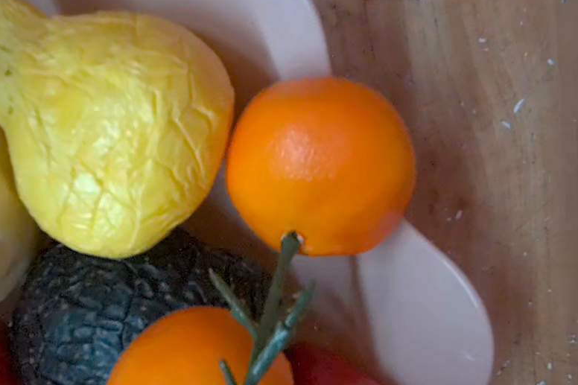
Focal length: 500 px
1. Which direction on screen, down or up, brings the dark avocado seen at (x=91, y=301) to the yellow-green fruit seen at (x=106, y=90)?
[A] down [B] up
[B]
2. Is the yellow-green fruit seen at (x=106, y=90) less wide than 2.4 centimetres?
[A] Yes [B] No
[B]
